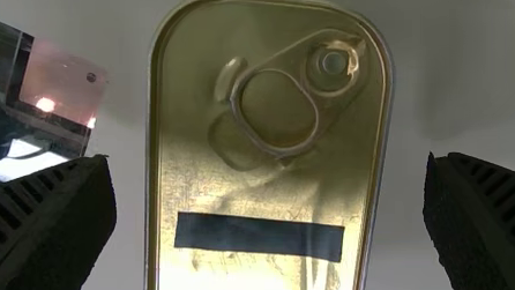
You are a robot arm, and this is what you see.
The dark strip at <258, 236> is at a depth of 11cm.
